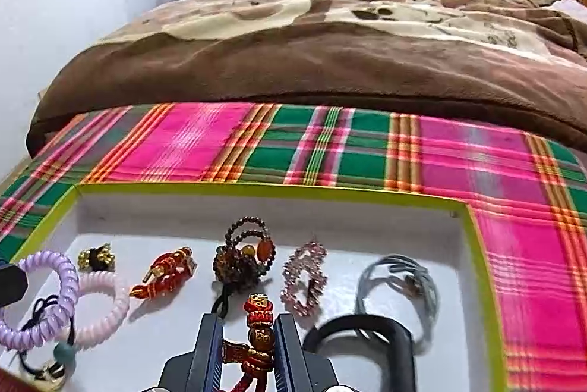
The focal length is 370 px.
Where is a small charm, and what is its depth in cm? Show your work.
Position in the image: (172, 268)
Edge pixels: (137, 297), (192, 252)
Apparent size = sqrt((192 - 137)**2 + (297 - 252)**2) = 71 px
True size ~ 4.3 cm
Depth = focal length * true size / apparent size = 370 * 4.3 / 71 = 22.4 cm
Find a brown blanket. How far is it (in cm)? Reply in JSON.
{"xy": [492, 56], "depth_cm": 58.6}
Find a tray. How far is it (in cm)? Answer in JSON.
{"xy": [145, 220], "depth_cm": 26.1}
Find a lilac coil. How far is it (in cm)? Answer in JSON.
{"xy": [56, 317], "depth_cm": 14.3}
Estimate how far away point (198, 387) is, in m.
0.08
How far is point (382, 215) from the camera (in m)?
0.21
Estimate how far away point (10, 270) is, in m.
0.15
